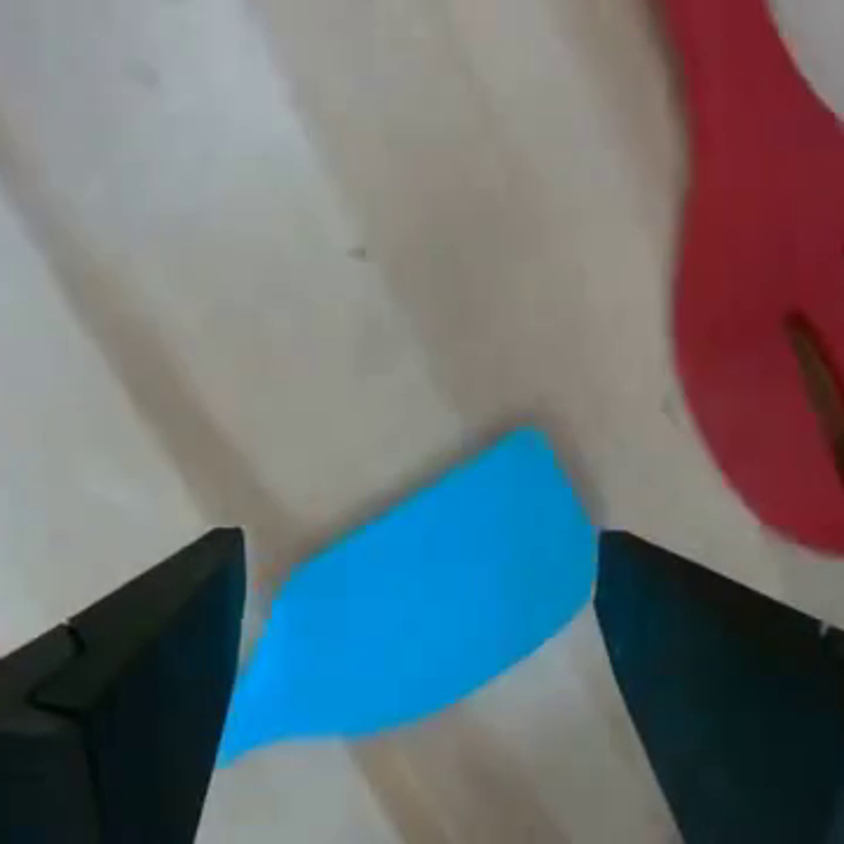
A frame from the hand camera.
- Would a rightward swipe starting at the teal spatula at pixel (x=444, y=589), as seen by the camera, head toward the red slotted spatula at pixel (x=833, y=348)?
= yes
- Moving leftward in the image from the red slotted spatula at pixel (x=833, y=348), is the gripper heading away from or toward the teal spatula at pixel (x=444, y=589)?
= toward
